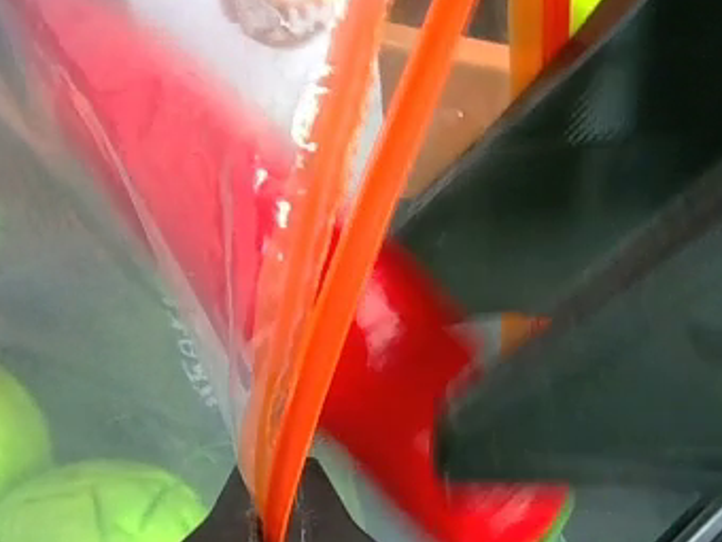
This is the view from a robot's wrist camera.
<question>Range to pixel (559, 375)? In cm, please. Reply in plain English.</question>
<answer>Around 10.3 cm.</answer>
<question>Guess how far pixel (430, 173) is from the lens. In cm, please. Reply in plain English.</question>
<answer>Maybe 15.4 cm.</answer>
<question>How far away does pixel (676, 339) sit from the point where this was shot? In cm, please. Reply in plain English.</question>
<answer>I'd estimate 10.2 cm.</answer>
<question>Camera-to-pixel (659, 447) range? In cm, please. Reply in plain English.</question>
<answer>That's 10.7 cm.</answer>
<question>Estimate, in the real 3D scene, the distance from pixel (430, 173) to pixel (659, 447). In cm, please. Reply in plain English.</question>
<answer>Looks like 6.7 cm.</answer>
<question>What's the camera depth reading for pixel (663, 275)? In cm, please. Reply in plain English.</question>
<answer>That's 9.9 cm.</answer>
